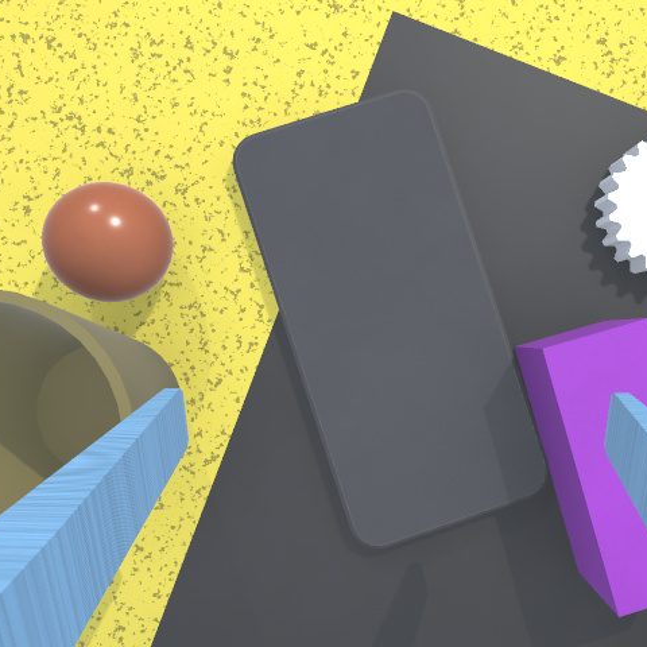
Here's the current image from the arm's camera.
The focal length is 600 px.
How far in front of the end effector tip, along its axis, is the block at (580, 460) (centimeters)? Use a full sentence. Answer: Along the gripper's pointing direction, the block at (580, 460) lies ahead of the fingertips by 3.5 centimeters.
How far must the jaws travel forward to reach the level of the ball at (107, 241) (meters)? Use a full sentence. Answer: In the pointing direction, the distance still to close between the jaws and the ball at (107, 241) is 0.050 meters.
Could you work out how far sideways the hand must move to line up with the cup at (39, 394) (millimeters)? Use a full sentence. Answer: With respect to the gripper tips, the lateral displacement of the cup at (39, 394) is 128 millimeters left.
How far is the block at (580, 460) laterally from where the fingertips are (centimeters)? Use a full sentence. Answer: The horizontal offset in the image from the tool tip to the block at (580, 460) is 5.8 centimeters right.
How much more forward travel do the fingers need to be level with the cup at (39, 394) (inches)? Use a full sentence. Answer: Along the tool axis, the cup at (39, 394) sits beyond the tool tip by 2.5 inches.
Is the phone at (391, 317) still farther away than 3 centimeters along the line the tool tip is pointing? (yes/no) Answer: yes
